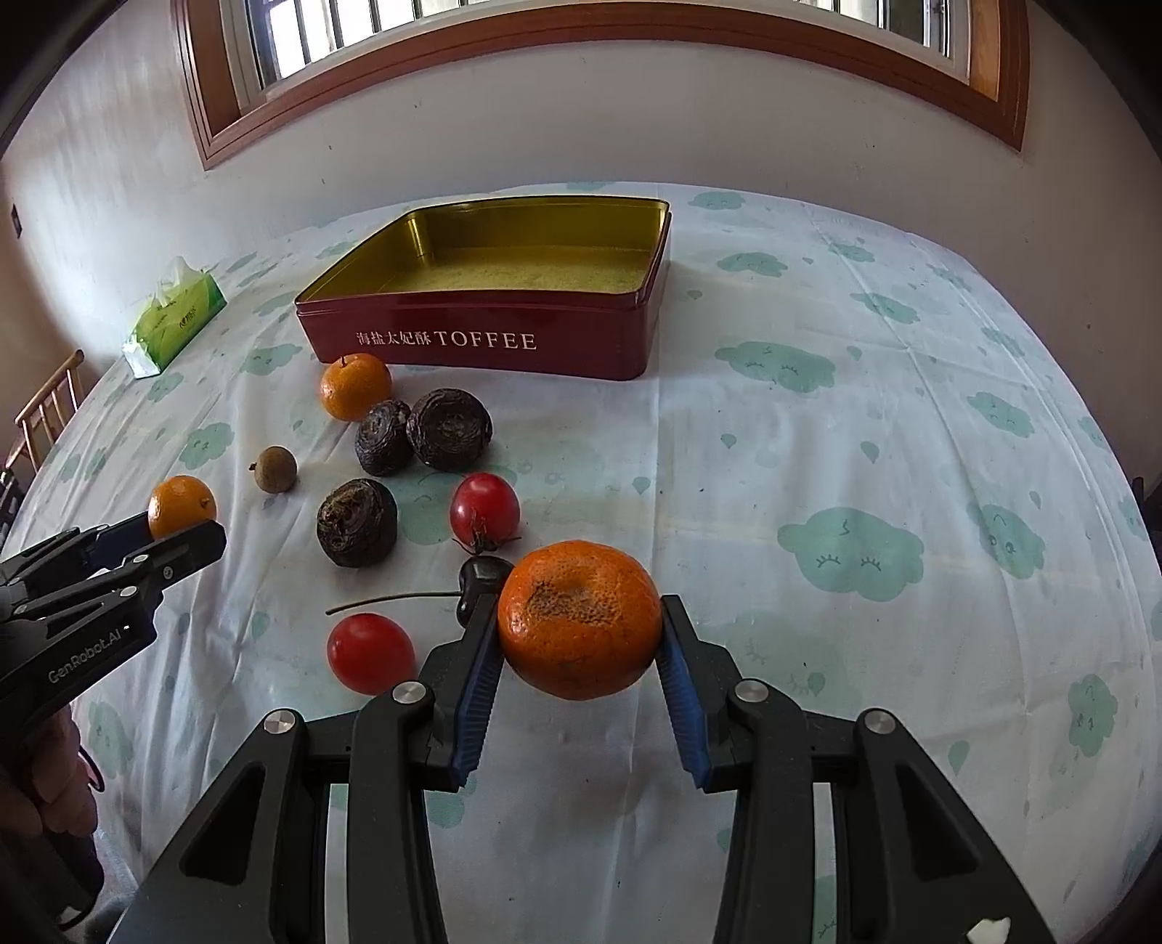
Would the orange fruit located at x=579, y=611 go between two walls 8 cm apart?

Yes

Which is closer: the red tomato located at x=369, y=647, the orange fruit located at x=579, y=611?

orange fruit

